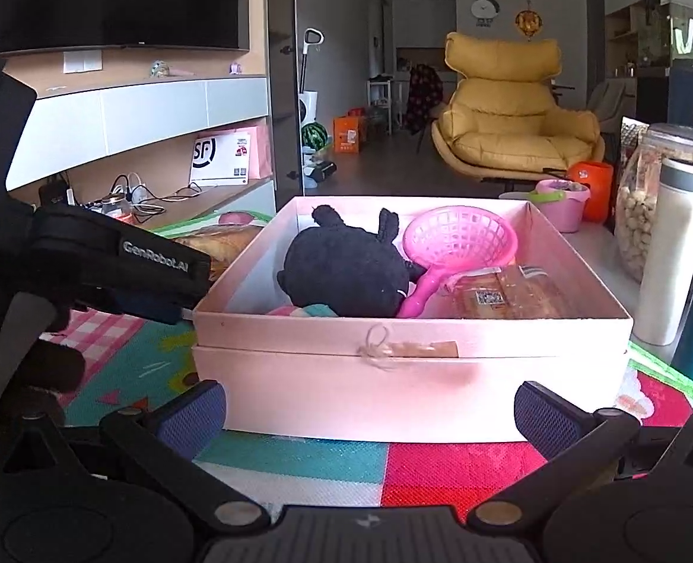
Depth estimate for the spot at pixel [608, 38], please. That's 3.63 m.
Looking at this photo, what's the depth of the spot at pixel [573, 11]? Its depth is about 4.06 m.
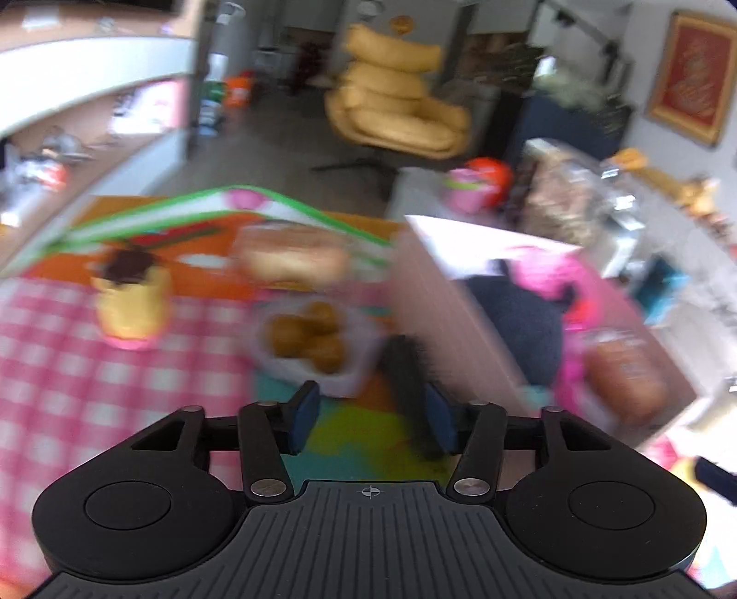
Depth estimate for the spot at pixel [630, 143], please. That's 1.77 m.
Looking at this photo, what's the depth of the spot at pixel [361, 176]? Its depth is about 2.04 m.
